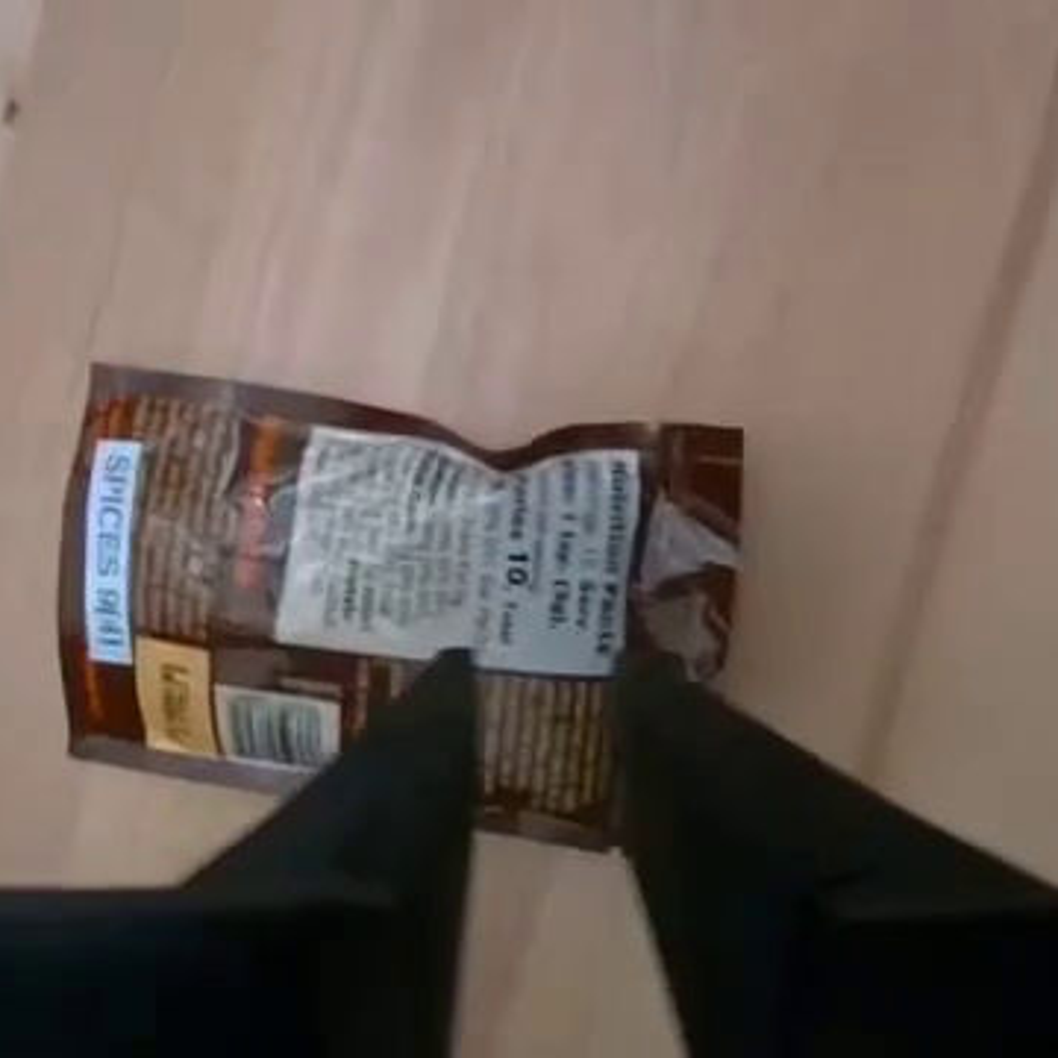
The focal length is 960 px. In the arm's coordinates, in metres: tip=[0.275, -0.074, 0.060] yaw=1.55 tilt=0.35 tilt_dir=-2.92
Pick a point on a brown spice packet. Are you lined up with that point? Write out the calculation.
Brown spice packet: pixel (304, 542)
Spot straight below the gripper: (534, 648)
Offset right in the picture ≈ -0.040 m
Offset up in the picture ≈ 0.018 m
Picture right, in the arm's axes = (cos(yaw), sin(yaw)) = (cos(1.55), sin(1.55)) = (0.021, 1.000)
Picture up, in the arm's axes = (-sin(yaw), cos(yaw)) = (-1.000, 0.021)
Move = offset right × picture right + offset up × picture up = -0.040 × (0.021, 1.000) + 0.018 × (-1.000, 0.021) = (-0.019, -0.040) m
New position = tip + move = (0.275, -0.074) + (-0.019, -0.040) = (0.256, -0.114) m
Distance to move = √((-0.019)² + (-0.040)²) = 0.044 m
Lined up (within 0.02 m)? 0.044 ≥ 0.02, so no
